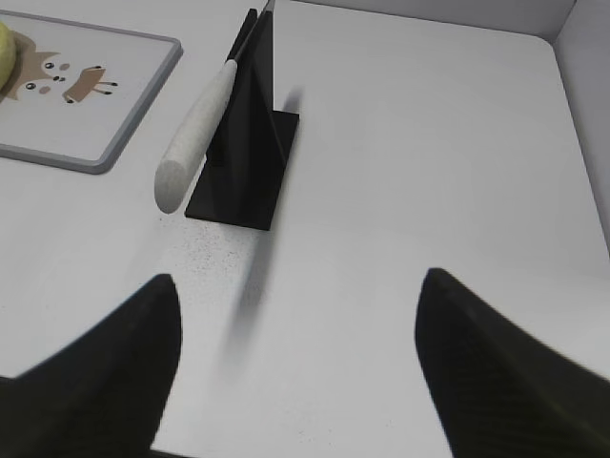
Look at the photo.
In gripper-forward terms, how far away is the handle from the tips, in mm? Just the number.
160
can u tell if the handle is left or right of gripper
left
